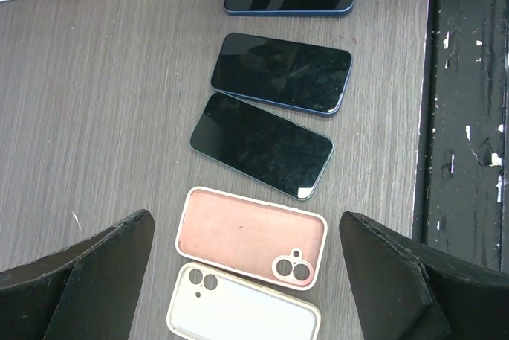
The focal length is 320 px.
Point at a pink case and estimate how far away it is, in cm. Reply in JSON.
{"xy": [251, 236], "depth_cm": 33.2}
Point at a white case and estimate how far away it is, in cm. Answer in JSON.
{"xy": [244, 321], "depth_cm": 32.3}
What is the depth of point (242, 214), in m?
0.338
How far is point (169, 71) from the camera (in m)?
0.384
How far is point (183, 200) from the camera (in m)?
0.358
